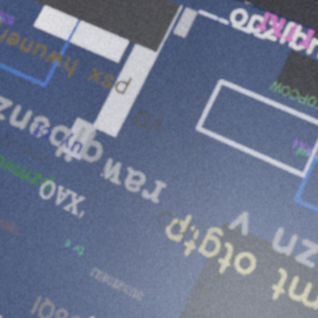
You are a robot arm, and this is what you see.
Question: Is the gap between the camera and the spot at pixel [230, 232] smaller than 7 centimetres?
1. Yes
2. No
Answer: 2

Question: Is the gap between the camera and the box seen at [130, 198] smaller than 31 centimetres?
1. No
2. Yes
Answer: 2

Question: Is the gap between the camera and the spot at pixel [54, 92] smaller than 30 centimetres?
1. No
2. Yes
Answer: 2

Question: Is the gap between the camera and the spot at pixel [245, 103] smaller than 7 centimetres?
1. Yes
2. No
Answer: 2

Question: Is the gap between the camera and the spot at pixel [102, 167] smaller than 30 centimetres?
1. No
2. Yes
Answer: 2

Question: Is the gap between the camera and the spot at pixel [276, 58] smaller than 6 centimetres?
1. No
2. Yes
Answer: 1

